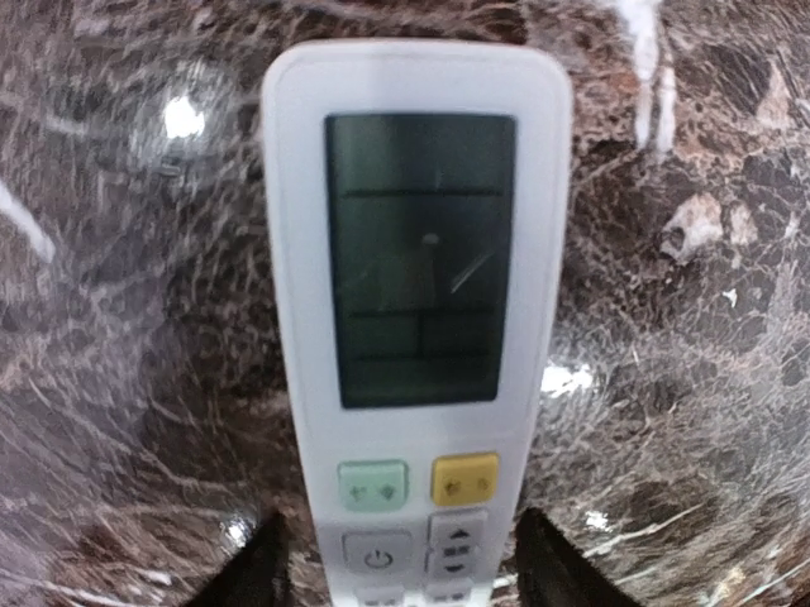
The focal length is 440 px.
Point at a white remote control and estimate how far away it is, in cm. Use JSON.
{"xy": [418, 152], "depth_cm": 4.5}
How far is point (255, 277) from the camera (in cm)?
6.9
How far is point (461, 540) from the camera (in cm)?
6.9
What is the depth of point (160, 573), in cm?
10.2
